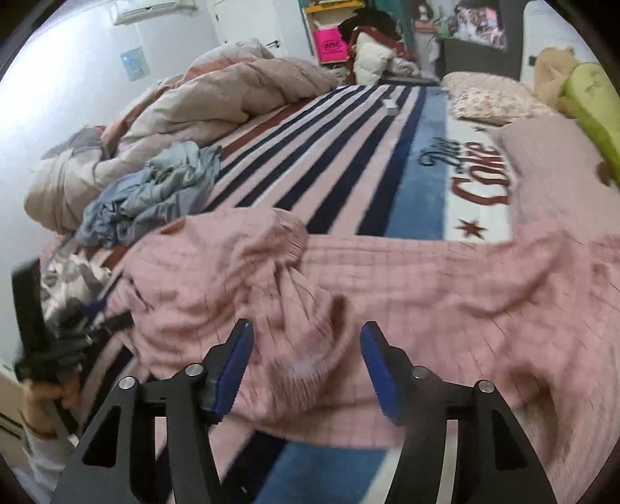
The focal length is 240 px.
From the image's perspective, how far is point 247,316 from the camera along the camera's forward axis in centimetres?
19.2

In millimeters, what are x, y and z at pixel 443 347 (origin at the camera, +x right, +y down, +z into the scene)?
(99, 60, 144)

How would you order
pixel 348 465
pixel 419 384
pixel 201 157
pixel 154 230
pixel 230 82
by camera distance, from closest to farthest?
pixel 419 384, pixel 348 465, pixel 154 230, pixel 201 157, pixel 230 82

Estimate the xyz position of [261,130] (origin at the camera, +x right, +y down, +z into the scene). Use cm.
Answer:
(-12.9, -40.3, 62.6)

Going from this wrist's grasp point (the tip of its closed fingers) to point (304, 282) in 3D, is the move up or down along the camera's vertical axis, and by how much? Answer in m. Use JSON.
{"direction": "up", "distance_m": 0.022}

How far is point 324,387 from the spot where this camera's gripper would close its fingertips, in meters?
0.056

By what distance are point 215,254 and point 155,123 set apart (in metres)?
0.630

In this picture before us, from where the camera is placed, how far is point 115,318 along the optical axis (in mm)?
194

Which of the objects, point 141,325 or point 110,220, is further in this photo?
point 110,220

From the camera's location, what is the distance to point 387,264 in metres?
0.218

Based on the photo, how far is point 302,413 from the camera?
0.151 meters

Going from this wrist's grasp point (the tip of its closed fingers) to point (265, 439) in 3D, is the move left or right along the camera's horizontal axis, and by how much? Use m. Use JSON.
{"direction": "left", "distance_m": 0.032}

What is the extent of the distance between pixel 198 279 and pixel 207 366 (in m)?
0.149

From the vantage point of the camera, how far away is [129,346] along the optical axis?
0.728 feet

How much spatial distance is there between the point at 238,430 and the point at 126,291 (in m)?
0.213

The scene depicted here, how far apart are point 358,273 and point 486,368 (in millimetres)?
141

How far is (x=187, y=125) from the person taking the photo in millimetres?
578

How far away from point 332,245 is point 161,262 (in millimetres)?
195

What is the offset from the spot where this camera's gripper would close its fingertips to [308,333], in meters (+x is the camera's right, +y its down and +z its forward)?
(0.001, 0.012, 0.034)

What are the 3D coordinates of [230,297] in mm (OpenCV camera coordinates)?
(-65, 29, 200)

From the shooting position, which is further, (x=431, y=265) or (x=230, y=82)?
(x=230, y=82)

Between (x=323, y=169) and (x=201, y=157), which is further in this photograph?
(x=201, y=157)

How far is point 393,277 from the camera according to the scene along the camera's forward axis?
0.207 metres

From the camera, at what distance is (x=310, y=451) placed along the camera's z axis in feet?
0.438

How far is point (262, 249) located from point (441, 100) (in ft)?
2.679

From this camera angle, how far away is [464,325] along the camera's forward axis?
150 mm

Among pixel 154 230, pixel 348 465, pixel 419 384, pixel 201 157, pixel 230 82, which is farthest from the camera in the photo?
pixel 230 82
